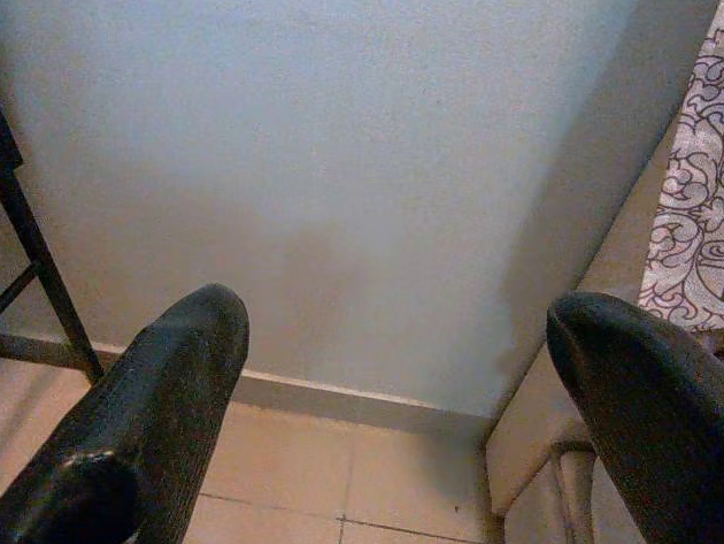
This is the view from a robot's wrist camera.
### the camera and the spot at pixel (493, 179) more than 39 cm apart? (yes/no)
yes

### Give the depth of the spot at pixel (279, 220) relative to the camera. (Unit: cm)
61.1 cm

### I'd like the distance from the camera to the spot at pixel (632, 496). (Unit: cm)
7.8 cm

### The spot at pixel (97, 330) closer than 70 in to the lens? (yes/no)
yes

